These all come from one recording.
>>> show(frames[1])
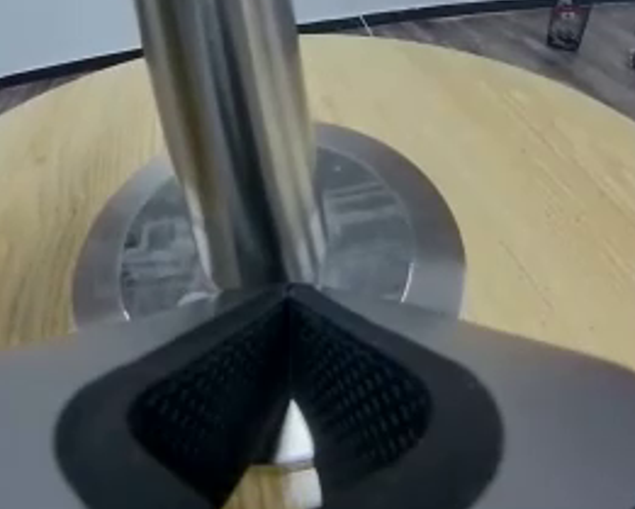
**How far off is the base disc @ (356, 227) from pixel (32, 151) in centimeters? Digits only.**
25.5

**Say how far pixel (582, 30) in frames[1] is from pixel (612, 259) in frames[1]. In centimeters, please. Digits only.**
218.9

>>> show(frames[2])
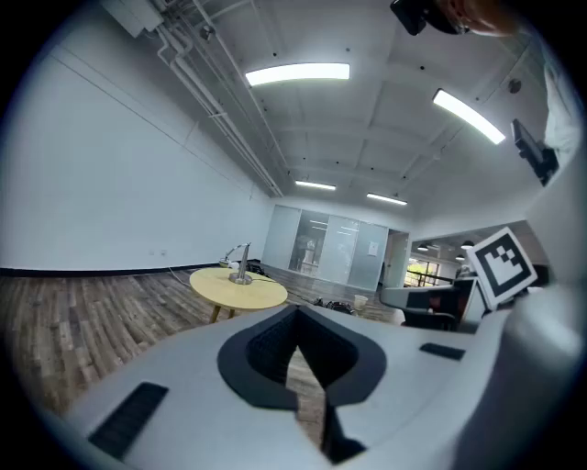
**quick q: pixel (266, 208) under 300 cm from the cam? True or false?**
false

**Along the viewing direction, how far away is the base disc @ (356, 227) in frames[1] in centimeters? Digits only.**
11.6

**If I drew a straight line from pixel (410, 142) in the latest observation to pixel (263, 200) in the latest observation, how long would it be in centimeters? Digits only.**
473.0

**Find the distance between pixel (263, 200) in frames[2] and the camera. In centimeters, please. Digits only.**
494.1

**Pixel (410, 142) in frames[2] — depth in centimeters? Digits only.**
227.4

